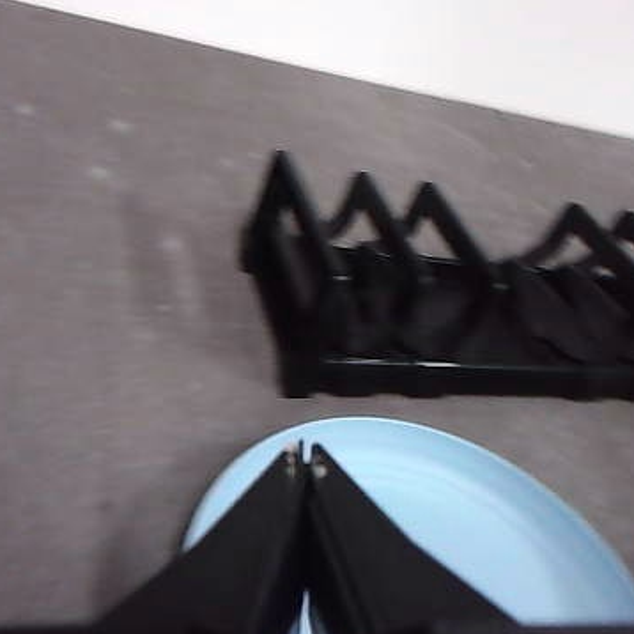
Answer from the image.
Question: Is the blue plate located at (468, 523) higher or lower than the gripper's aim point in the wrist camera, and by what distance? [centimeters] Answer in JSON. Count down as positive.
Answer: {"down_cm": 15.4}

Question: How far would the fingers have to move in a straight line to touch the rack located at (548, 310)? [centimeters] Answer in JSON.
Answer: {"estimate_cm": 42.2}

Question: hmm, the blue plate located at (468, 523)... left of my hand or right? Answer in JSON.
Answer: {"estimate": "right"}

